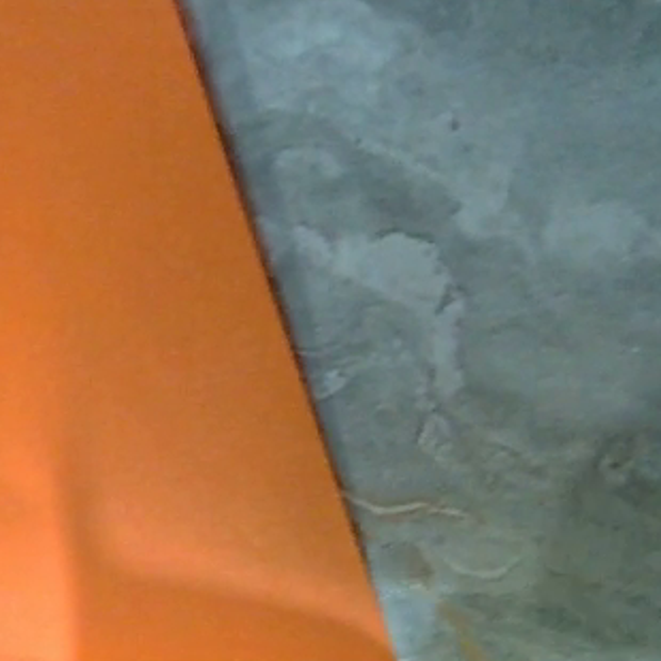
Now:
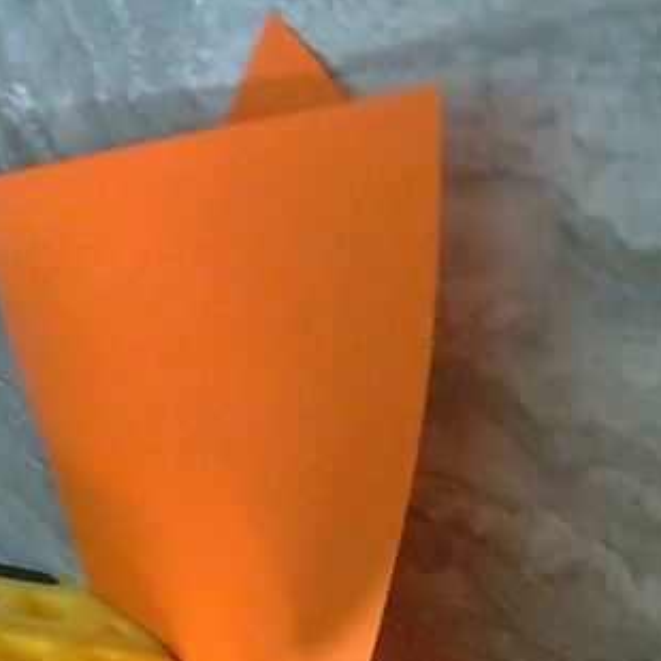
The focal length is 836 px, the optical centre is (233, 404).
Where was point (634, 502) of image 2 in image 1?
[313, 171]
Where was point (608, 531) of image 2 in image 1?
[302, 212]
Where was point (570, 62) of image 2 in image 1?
out of view
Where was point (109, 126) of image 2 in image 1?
out of view
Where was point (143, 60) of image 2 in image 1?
out of view
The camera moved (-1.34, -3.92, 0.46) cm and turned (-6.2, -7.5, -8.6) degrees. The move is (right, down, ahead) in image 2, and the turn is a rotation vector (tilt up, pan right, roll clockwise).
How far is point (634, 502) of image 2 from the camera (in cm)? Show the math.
Match in image 1: (313, 171)
Lens distortion: small
With the camera's turn undone = (313, 171) rotated by (6.2, 7.5, 8.6) degrees = (474, 87)
Parallax in y = 87 − 502 = -415 px
Pixels from centre = 87 − 404 = -317 px
Depth = (focal length × move down − pixels from centre × move ahead) / parallax = (836 × (-3.92) − (-317) × 0.46) / (-415) = (-3277.12 − (-145.82)) / (-415) = -3131.3 / (-415) = 7.5 cm
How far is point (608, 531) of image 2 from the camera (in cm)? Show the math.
Match in image 1: (302, 212)
Lens distortion: small
With the camera's turn undone = (302, 212) rotated by (6.2, 7.5, 8.6) degrees = (454, 130)
Parallax in y = 130 − 531 = -401 px
Pixels from centre = 130 − 404 = -274 px
Depth = (focal length × move down − pixels from centre × move ahead) / parallax = (836 × (-3.92) − (-274) × 0.46) / (-401) = (-3277.12 − (-126.04)) / (-401) = -3151.08 / (-401) = 7.9 cm
